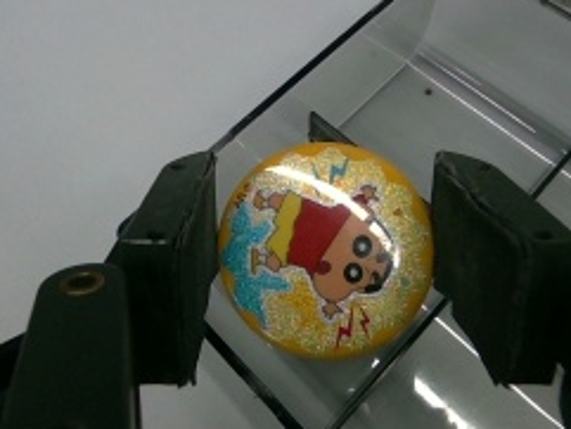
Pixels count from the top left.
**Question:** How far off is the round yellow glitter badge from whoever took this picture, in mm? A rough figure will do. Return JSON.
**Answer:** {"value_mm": 91}

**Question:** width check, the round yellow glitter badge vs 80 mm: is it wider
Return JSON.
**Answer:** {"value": false}

